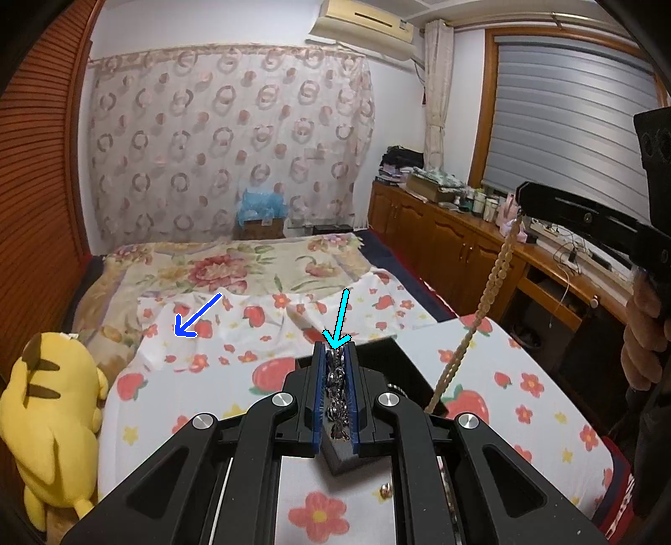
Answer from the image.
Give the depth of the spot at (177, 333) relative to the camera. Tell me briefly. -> Somewhere near 25.9 inches.
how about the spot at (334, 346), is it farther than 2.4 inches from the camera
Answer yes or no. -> Yes
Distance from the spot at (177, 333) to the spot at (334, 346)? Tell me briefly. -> 28.5 inches or so.
